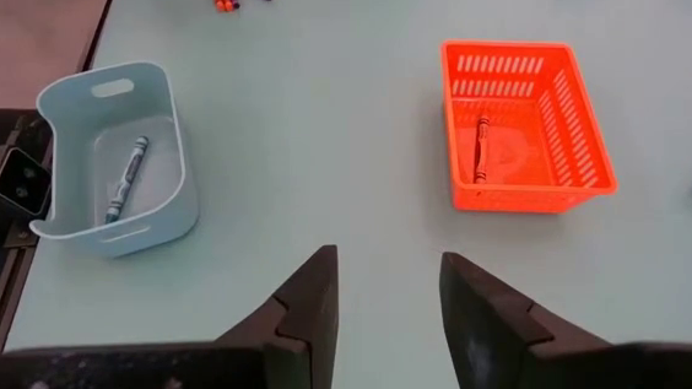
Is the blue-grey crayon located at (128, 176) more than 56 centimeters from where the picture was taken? No.
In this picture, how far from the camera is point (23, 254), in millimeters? ~323 millimeters.
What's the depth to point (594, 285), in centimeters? ~29.8 centimeters.
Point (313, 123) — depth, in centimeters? ~38.3 centimeters.
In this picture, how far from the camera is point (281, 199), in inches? ~13.5 inches.
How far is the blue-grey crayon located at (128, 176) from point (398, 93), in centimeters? ~26.1 centimeters.
